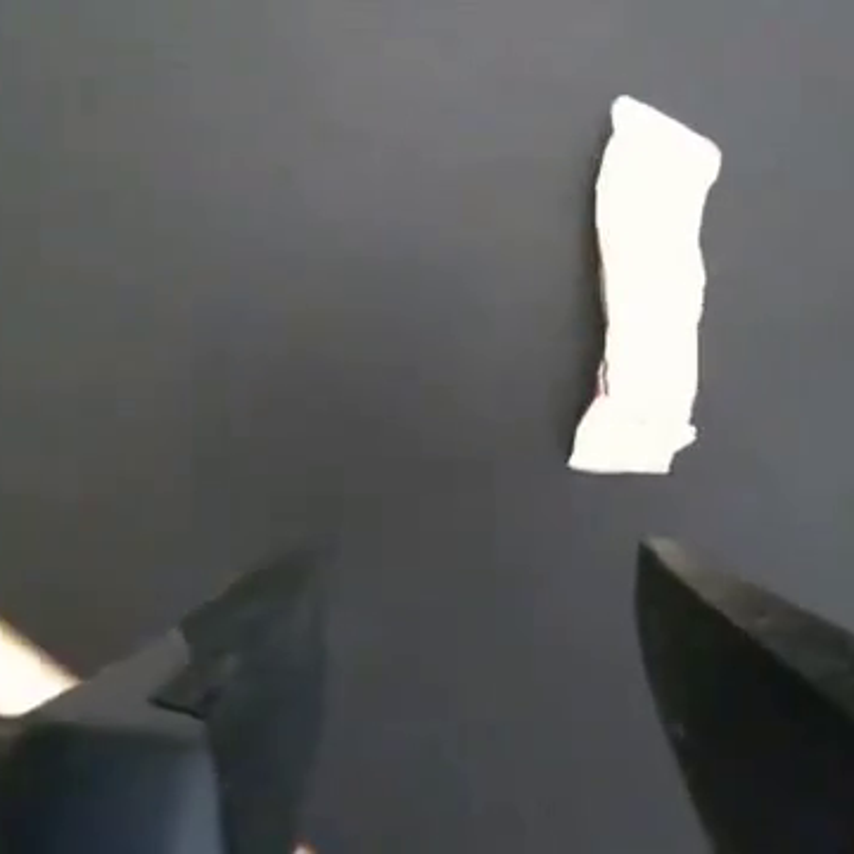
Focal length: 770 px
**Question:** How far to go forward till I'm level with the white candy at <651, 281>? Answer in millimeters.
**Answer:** 84 millimetres

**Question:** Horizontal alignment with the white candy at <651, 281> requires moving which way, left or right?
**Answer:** right

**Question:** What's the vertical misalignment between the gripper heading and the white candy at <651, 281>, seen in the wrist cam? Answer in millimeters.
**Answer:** up by 26 millimetres

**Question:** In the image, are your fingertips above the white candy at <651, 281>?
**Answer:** no

